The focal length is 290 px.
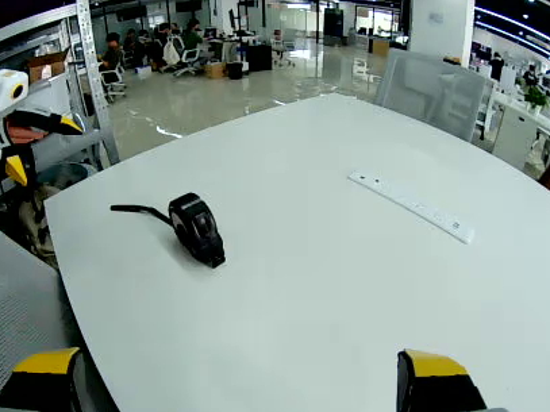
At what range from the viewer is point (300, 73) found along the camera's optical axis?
4.872m

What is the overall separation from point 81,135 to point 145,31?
5.765m

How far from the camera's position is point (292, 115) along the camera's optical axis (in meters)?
0.912

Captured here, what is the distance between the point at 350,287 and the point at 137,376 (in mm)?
301

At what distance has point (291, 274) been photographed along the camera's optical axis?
397 millimetres

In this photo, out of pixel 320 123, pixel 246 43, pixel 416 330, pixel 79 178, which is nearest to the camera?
pixel 416 330

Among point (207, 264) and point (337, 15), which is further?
point (337, 15)

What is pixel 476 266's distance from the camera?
1.346ft

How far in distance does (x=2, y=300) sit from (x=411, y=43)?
6.790 metres

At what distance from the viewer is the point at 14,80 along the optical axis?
25.0 centimetres

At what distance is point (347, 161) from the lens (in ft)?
2.205

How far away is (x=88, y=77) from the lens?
0.846 metres

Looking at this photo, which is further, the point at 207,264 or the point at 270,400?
the point at 207,264

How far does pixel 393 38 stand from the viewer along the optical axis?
17.518 feet

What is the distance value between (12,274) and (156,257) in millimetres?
226

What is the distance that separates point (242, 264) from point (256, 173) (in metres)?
0.256

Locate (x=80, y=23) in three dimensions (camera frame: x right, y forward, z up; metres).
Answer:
(-0.669, 0.707, 0.690)

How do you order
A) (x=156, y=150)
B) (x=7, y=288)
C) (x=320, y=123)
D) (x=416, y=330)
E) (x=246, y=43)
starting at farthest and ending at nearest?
(x=246, y=43) → (x=320, y=123) → (x=156, y=150) → (x=416, y=330) → (x=7, y=288)

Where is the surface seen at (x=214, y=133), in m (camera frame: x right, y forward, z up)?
(-0.170, 0.792, 0.211)

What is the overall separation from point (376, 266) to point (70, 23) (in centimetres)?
170.5

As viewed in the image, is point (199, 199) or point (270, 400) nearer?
point (270, 400)

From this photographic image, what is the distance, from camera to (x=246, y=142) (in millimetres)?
736

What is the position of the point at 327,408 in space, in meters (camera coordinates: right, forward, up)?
(0.065, 0.247, -0.213)
